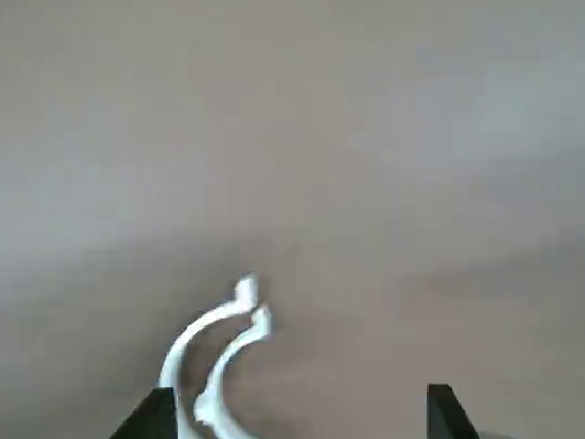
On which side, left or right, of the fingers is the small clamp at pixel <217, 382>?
Left!
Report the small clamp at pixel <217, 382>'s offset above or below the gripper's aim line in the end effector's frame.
Shift 10.2 centimetres down.
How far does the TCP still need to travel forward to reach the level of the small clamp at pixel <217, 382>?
Around 22.0 centimetres forward.
